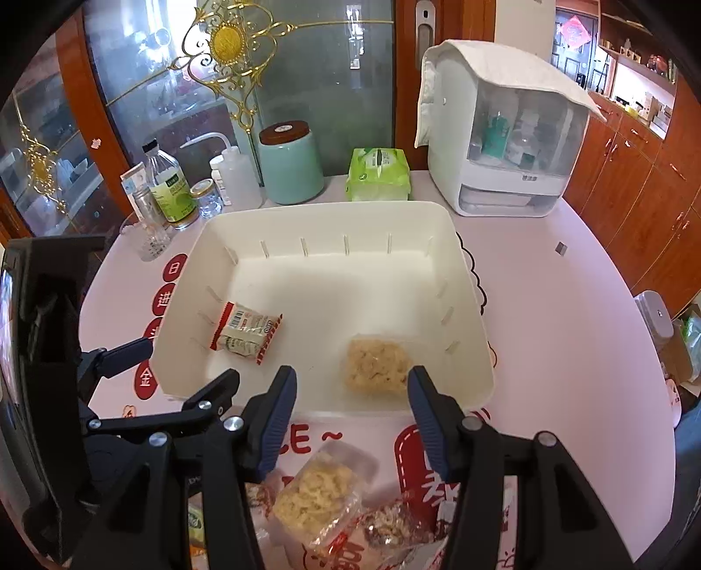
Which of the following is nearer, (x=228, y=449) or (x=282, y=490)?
(x=228, y=449)

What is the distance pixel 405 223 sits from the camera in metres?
0.33

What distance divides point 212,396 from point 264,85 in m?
0.52

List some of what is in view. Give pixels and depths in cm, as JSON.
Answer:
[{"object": "white bin", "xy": [477, 350], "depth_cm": 21.4}]

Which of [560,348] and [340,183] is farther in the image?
[340,183]

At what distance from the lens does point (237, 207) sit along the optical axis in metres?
0.46

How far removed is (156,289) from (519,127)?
64.8 cm

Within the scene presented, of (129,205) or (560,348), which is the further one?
(129,205)

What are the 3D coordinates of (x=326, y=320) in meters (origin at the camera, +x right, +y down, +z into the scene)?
(-0.030, 0.022, 0.322)

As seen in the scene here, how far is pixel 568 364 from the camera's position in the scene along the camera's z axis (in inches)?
10.38

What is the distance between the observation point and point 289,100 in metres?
0.40

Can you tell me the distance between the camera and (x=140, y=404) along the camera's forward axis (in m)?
0.26

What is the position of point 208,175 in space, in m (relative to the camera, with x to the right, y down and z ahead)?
(-0.311, -0.275, 0.478)

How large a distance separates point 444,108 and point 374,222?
229 mm

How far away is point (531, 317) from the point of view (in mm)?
307

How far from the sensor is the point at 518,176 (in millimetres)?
319

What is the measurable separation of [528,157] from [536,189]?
0.193 ft

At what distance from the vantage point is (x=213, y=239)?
0.33m
